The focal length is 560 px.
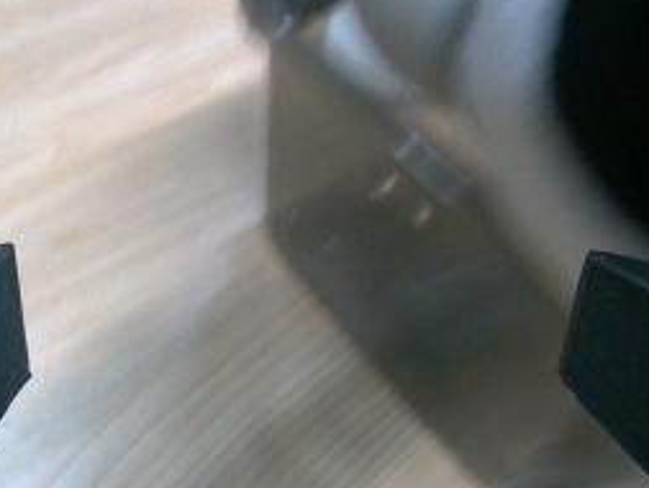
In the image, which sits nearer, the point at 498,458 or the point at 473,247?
the point at 473,247

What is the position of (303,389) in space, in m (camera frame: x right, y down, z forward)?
(-0.010, 0.063, 0.244)

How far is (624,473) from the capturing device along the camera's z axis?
0.20 metres

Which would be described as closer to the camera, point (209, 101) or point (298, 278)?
point (298, 278)

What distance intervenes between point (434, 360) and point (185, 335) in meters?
0.11

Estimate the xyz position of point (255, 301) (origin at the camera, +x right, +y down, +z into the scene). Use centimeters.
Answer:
(-3.4, 2.8, 26.6)

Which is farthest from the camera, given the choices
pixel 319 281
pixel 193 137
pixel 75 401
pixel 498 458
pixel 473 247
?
pixel 193 137

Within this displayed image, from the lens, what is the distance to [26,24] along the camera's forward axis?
1.197 feet

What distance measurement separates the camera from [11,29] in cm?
36.0

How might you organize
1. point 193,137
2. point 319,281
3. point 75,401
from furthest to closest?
1. point 193,137
2. point 319,281
3. point 75,401

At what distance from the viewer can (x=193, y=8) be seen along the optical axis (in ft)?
1.34

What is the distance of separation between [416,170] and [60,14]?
0.32 metres

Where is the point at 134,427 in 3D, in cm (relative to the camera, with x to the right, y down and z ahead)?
(-7.8, 7.5, 21.8)

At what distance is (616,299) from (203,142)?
0.891 ft

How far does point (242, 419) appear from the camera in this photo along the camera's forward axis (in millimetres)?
230

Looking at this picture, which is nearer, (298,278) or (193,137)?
(298,278)

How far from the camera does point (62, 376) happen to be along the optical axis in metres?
0.23

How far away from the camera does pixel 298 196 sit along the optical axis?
25.5 centimetres

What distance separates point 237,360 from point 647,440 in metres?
0.18

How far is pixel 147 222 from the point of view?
0.28 m

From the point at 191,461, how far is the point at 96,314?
3.16 inches

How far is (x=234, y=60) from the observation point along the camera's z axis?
379mm

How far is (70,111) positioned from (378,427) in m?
0.25
